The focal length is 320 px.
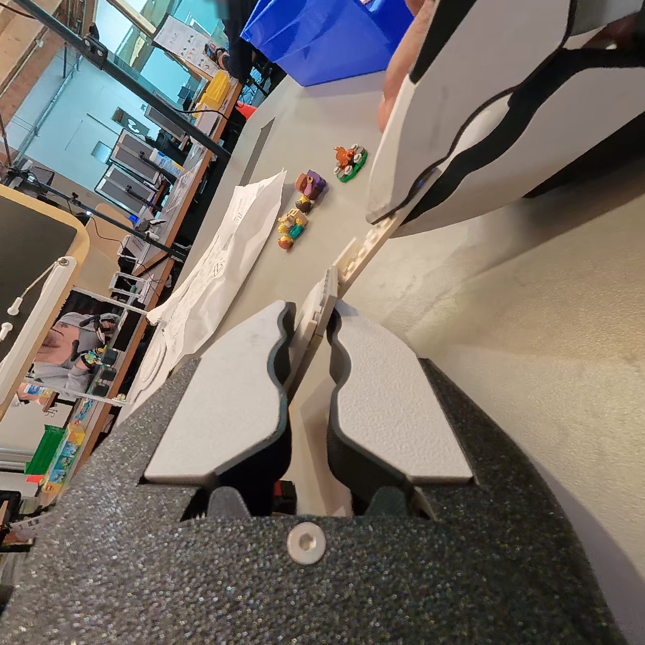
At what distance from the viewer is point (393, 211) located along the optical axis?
0.14 metres

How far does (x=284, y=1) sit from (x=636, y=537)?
1.373 feet

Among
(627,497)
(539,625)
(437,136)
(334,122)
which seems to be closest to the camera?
(539,625)

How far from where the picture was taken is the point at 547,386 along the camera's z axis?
115mm

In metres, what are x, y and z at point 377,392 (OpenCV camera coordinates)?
(0.014, 0.018, 0.083)

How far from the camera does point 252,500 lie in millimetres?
159

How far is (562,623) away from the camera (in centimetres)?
4.2

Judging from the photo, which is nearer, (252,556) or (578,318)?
(252,556)

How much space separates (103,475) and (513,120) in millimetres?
161

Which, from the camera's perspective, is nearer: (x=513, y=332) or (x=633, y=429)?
(x=633, y=429)

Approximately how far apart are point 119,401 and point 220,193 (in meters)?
0.42

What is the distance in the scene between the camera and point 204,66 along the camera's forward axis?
2277mm

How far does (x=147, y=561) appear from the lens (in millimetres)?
46

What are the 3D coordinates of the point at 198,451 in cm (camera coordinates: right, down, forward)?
(-2.7, 2.8, 6.6)

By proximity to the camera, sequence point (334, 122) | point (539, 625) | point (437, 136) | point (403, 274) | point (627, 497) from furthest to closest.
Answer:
point (334, 122) > point (403, 274) > point (437, 136) > point (627, 497) > point (539, 625)

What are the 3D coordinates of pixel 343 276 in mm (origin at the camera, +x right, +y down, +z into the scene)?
(9, -22, 150)

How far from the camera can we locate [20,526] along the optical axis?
9.491 ft

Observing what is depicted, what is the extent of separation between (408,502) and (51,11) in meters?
8.17

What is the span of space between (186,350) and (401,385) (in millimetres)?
308

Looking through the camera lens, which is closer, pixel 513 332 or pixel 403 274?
pixel 513 332

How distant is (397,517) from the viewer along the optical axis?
0.173 ft

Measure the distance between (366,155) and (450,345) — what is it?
0.19m

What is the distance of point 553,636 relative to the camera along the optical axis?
0.136ft
